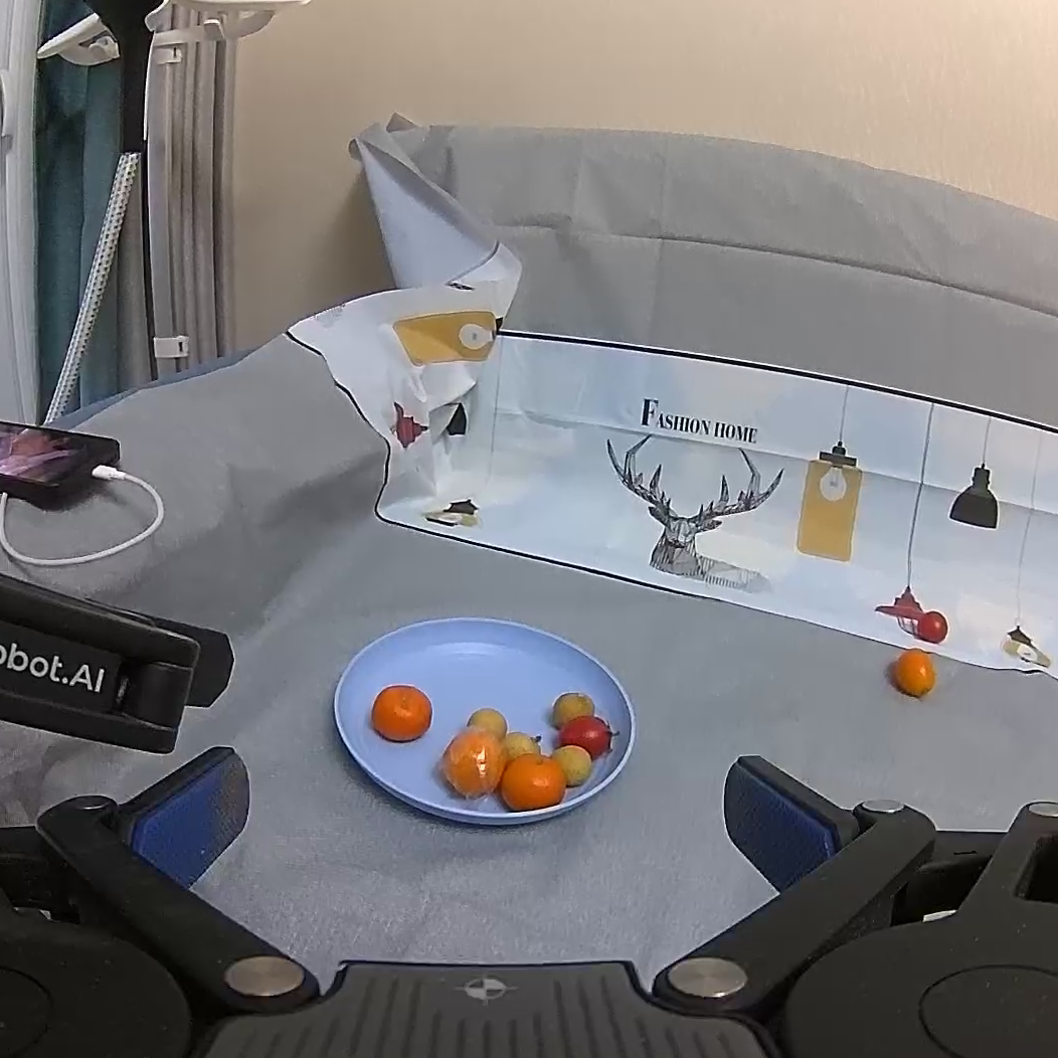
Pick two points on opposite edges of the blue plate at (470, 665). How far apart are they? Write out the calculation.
Physical size ≈ 19.0 cm
Edge pixels: (337, 722), (634, 722)
Size in the image = 634 - 337 = 297 px
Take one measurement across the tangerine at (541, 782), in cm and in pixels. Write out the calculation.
Physical size ≈ 3.8 cm
Edge pixels: (500, 782), (566, 782)
Size in the image = 566 - 500 = 66 px
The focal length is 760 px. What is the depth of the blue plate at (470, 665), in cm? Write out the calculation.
Depth = focal length * physical size / size in the image = 760 * 19.0 / 297 = 48.6 cm
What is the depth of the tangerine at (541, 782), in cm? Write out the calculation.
Depth = focal length * physical size / size in the image = 760 * 3.8 / 66 = 43.8 cm
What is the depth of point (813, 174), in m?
0.648
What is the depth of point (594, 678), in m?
0.521
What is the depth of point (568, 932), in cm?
35.6
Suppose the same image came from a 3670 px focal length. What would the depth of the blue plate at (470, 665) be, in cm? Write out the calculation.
Depth = focal length * physical size / size in the image = 3670 * 19.0 / 297 = 234.8 cm
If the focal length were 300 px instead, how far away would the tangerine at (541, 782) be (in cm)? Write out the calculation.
Depth = focal length * physical size / size in the image = 300 * 3.8 / 66 = 17.3 cm
